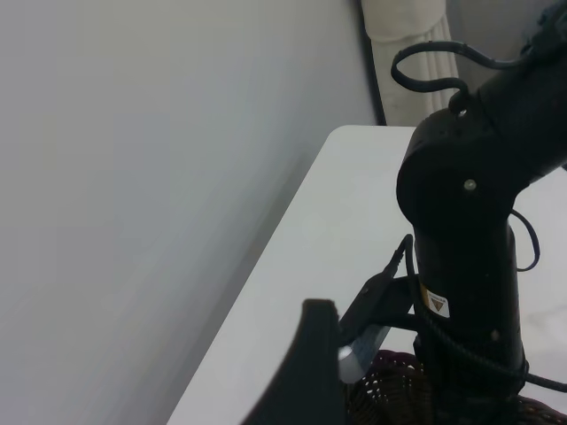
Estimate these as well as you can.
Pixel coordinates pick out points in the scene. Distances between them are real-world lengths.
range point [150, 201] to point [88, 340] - 20.8cm
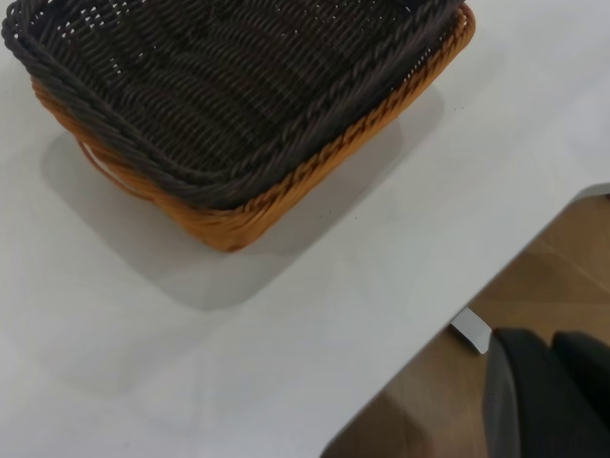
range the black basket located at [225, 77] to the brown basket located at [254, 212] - 17.8cm
